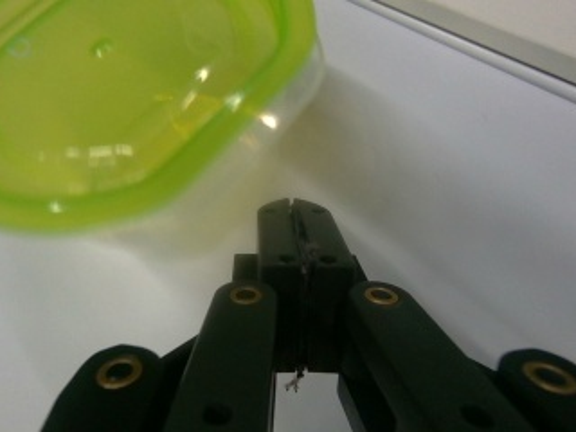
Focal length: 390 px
Depth reading at the container near x=105, y=108? No need to be exact.
Answer:
6 in
Let me check the distance from the spot at x=477, y=213 to the spot at x=449, y=31. No need to be exact.
Answer:
3 in
How far would I have to move to get from the spot at x=243, y=238 to the container near x=105, y=108 in a straight line? No need to be exact.
Answer:
3 in
Depth to the spot at x=324, y=332, please. No need to be exact.
Answer:
3 in
Distance between the spot at x=566, y=159 and the spot at x=324, y=332 please
No need to be exact.
Answer:
4 in
Report the depth value at the spot at x=566, y=159. No need to be exact.
Answer:
5 in
Can you see whether the spot at x=449, y=31 or the spot at x=375, y=256 is farther from the camera?
Answer:
the spot at x=449, y=31
